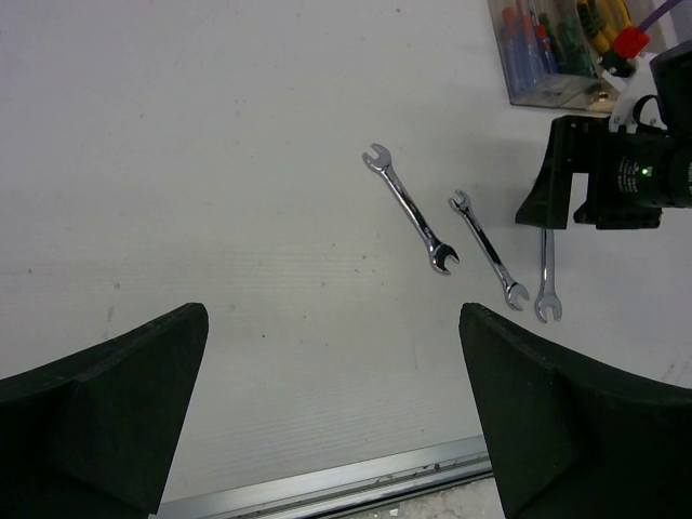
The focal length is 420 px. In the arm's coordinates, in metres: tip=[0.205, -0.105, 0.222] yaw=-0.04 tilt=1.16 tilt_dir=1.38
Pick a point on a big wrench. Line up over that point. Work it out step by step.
Big wrench: at (440, 251)
Where the gripper would land: (252, 346)
Gap right in the image ≈ 0.183 m
Gap up in the image ≈ 0.098 m
Image right, in the arm's axes = (cos(yaw), sin(yaw)) = (cos(-0.04), sin(-0.04)) = (0.999, -0.040)
Image up, in the arm's axes = (-sin(yaw), cos(yaw)) = (0.040, 0.999)
Move = gap right · image right + gap up · image up = 0.183 · (0.999, -0.040) + 0.098 · (0.040, 0.999) = (0.187, 0.091) m
Goal = tip + move = (0.205, -0.105) + (0.187, 0.091) = (0.392, -0.014) m
Distance to move = √(0.187² + 0.091²) = 0.208 m
Lined up before moving (within 0.02 m)? 0.208 ≥ 0.02, so no
